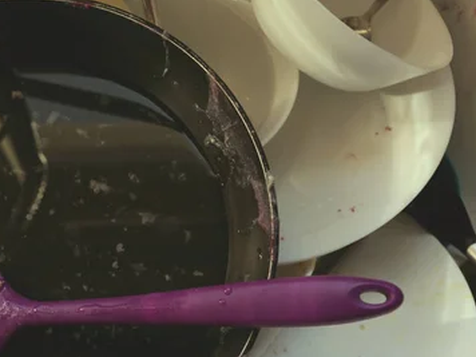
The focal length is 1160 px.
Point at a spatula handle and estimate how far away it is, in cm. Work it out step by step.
Position in the image: (237, 304)
Edge pixels: (28, 317), (403, 296)
Size in the image = √((403 - 28)² + (317 - 296)²) = 376 px
Real size ≈ 17.5 cm
Depth = focal length × real size / size in the image = 1160 × 17.5 / 376 = 54.0 cm
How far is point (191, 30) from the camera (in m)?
0.698
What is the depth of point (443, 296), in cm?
69.2
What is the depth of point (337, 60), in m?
0.616
